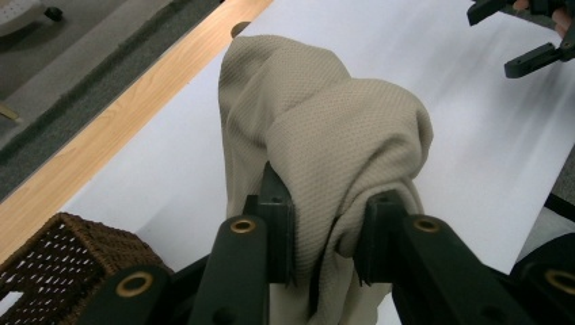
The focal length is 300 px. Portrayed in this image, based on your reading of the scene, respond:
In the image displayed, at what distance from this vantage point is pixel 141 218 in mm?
389

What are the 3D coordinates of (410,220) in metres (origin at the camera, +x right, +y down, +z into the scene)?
(0.031, 0.015, 0.074)

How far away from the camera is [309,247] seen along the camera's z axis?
0.082 meters

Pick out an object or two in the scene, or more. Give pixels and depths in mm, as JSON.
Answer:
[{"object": "cloth", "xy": [326, 142], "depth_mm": 82}]

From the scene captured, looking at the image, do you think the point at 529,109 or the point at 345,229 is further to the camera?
the point at 529,109

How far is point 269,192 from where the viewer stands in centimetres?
8.3

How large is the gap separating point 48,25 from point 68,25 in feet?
0.347

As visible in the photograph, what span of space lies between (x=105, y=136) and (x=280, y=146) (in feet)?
1.555

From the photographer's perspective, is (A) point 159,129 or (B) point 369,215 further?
(A) point 159,129

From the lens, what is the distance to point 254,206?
0.084 m

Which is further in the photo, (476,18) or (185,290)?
(476,18)

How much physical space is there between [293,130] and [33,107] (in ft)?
5.227

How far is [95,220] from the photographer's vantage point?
39.2 centimetres

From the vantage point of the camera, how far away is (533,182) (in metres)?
0.367

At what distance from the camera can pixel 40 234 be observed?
264mm

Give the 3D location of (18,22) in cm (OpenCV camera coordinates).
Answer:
(-119.0, -62.0, 129.4)

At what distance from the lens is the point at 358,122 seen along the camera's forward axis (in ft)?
0.270

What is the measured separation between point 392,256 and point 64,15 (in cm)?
191.9
